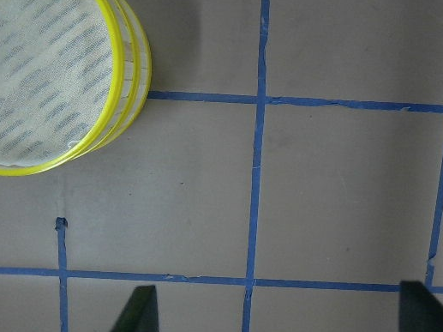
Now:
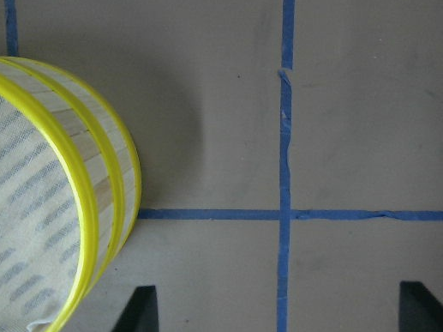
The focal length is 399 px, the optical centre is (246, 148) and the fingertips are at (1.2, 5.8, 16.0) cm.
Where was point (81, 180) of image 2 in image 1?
[116, 35]
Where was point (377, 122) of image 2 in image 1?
[334, 29]
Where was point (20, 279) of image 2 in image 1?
[63, 114]
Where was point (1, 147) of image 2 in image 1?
[56, 13]
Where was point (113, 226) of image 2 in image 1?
[132, 80]
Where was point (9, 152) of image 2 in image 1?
[62, 17]
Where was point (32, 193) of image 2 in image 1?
[77, 49]
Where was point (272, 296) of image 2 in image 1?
[249, 165]
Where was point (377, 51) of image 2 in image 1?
out of view
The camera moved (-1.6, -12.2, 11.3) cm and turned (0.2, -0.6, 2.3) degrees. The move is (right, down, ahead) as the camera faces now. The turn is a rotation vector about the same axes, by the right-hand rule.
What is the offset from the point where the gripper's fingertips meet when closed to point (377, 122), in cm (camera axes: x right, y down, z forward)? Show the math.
Match in image 1: (334, 29)
Lens distortion: small
With the camera's turn undone = (334, 29) rotated by (-0.2, 0.6, -2.3) degrees = (333, 27)
Shift in y = 27 - 122 = -95 px
Pixels from centre = 27 - 148 = -121 px
Depth = (focal length · move down - pixels from centre · move ahead) / shift = (399 · (-12.2) - (-121) · 11.3) / (-95) = (-4867.8 - (-1367.3)) / (-95) = -3500.5 / (-95) = 36.8 cm
Right of the camera = (x - centre x) · depth / focal length = (377 - 246) · 36.8 / 399 = 12.1 cm
Down from the camera = (y - centre y) · depth / focal length = (122 - 148) · 36.8 / 399 = -2.4 cm
From the fingertips = (right, down, depth) - fingertips = (12.1, -2.4, 36.8) - (1.2, 5.8, 16.0) = (10.9, -8.2, 20.8) cm
Between the fingers? no
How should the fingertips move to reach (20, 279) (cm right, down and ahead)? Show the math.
Match in image 1: (63, 114)
Lens distortion: small
With the camera's turn undone = (63, 114) rotated by (-0.2, 0.6, -2.3) degrees = (67, 123)
Shift in y = 123 - 279 = -156 px
Pixels from centre = 123 - 148 = -25 px
Depth = (focal length · move down - pixels from centre · move ahead) / shift = (399 · (-12.2) - (-25) · 11.3) / (-156) = (-4867.8 - (-282.5)) / (-156) = -4585.3 / (-156) = 29.4 cm
Right of the camera = (x - centre x) · depth / focal length = (20 - 246) · 29.4 / 399 = -16.7 cm
Down from the camera = (y - centre y) · depth / focal length = (279 - 148) · 29.4 / 399 = 9.7 cm
From the fingertips = (right, down, depth) - fingertips = (-16.7, 9.7, 29.4) - (1.2, 5.8, 16.0) = (-17.9, 3.9, 13.4) cm
Between the fingers? no
